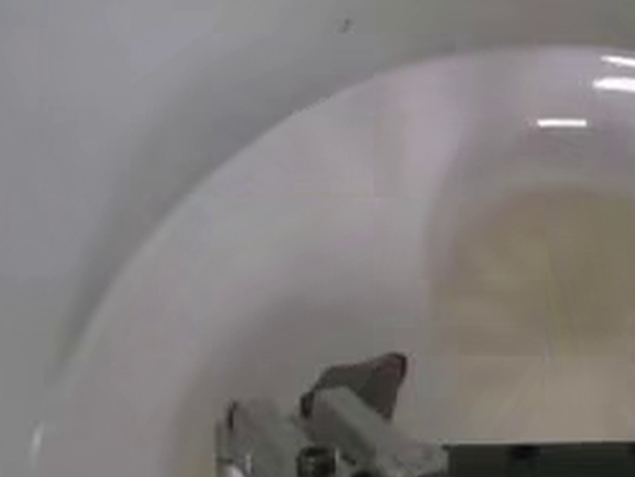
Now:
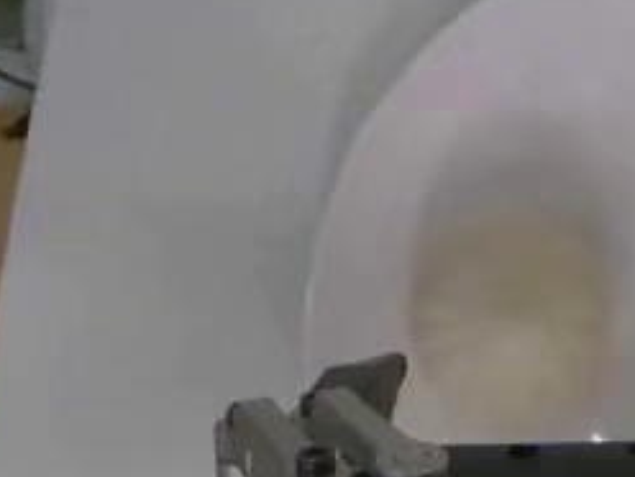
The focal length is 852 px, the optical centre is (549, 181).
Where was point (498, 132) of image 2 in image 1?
[259, 341]
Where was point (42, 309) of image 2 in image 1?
out of view
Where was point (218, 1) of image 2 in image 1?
out of view
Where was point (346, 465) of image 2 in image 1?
on the gripper
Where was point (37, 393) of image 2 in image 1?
out of view
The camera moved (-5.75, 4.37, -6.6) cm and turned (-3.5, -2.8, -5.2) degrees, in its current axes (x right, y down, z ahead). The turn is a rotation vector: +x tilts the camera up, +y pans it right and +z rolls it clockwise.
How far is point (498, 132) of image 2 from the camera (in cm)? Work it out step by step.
In image 1: (259, 341)
Lens distortion: small
Corrected for the turn = (259, 341) rotated by (3.5, 2.8, 5.2) degrees = (296, 261)
Parallax in x = 296 - 498 = -202 px
Pixels from centre = 296 - 549 = -253 px
Depth = (focal length × move right - pixels from centre × move ahead) / parallax = (852 × (-5.75) - (-253) × (-6.6)) / (-202) = (-4899 - 1669.8) / (-202) = -6568.8 / (-202) = 32.5 cm
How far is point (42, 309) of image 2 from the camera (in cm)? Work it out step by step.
In image 1: out of view, so can't triangulate
Depth by eye ≈ 33.1 cm
